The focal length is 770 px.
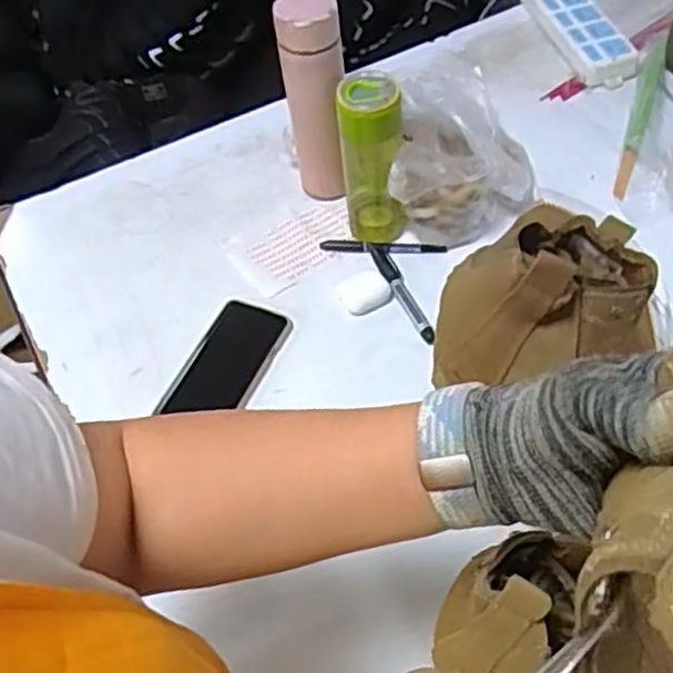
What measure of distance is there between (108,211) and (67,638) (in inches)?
31.93

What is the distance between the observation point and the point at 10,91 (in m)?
1.662

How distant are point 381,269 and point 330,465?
531mm

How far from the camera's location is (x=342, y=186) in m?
0.938

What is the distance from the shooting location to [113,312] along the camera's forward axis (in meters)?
0.877

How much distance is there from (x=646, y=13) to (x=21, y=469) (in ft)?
3.971

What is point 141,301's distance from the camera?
88.9 centimetres

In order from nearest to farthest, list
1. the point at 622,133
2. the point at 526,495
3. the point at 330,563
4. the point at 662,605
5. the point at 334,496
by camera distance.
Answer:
the point at 662,605, the point at 526,495, the point at 334,496, the point at 330,563, the point at 622,133

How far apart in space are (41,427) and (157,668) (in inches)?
4.45

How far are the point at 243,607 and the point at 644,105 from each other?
819 millimetres

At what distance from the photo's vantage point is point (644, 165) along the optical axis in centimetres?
93.4

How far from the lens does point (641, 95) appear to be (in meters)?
1.027

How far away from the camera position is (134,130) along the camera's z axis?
164.4cm

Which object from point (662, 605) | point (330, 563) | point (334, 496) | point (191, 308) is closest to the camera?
point (662, 605)

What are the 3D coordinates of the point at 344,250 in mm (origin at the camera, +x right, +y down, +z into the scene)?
(10, -100, 897)

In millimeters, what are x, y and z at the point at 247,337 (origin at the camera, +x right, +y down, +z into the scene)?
(-93, 2, 828)

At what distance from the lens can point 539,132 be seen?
101.5 centimetres

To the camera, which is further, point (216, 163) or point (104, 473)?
point (216, 163)

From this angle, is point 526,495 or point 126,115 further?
point 126,115

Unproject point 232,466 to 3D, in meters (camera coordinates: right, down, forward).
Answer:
(-0.048, 0.060, 0.357)

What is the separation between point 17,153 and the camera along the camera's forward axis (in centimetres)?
166.0

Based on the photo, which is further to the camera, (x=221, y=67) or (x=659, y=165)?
(x=221, y=67)

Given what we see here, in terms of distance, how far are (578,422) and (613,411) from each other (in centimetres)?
1.6
